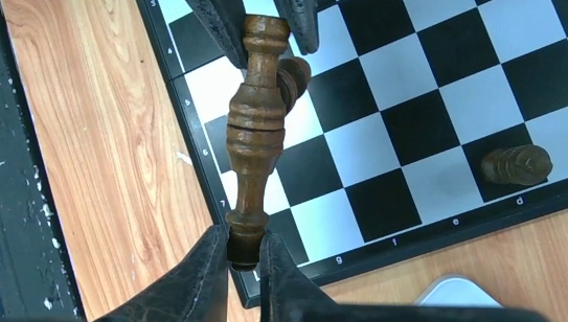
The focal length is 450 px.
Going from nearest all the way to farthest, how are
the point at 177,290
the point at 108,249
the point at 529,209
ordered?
the point at 177,290, the point at 529,209, the point at 108,249

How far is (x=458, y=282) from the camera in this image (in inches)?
9.32

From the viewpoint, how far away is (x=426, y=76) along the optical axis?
9.40 inches

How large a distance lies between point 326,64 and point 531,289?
6.39 inches

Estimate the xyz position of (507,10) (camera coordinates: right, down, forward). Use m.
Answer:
(0.112, -0.075, 0.233)

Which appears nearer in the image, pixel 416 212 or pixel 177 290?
pixel 177 290

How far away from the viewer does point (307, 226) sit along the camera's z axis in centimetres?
24.8

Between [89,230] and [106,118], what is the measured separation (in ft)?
0.249

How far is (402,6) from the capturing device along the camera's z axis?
0.243 meters

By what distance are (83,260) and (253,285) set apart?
12.5cm

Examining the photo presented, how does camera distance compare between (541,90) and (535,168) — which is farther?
(541,90)

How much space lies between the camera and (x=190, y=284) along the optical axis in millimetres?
93

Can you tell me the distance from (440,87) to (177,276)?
0.608ft

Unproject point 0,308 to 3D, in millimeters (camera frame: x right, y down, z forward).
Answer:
(-202, 105, 303)

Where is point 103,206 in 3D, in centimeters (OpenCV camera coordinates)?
(-12.1, 3.0, 29.2)

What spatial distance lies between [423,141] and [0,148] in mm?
283

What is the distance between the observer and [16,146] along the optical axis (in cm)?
30.8

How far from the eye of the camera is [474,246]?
0.807 ft

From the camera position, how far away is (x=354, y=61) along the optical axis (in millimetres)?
247

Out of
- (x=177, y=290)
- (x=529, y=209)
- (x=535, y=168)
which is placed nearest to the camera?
(x=177, y=290)

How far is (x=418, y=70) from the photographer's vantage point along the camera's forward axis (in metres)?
0.240

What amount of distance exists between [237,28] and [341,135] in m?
0.132

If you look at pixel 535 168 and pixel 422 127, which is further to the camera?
pixel 422 127
